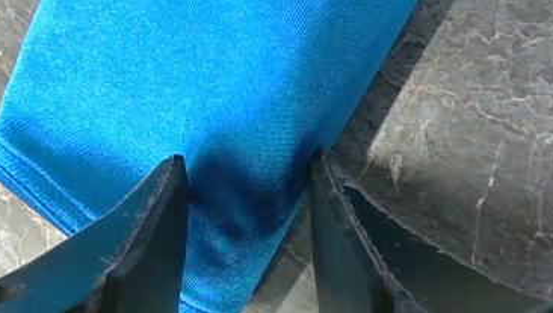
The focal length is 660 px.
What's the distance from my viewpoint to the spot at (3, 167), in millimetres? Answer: That's 177 mm.
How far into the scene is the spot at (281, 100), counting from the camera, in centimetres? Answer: I'd estimate 13.7 cm.
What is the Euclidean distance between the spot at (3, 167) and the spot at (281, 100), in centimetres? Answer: About 8.7 cm.
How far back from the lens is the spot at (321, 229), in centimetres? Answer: The camera is 12.5 cm from the spot at (321, 229).
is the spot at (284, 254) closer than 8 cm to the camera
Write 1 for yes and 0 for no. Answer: 0
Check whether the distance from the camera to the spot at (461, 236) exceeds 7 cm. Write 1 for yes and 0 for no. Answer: 1
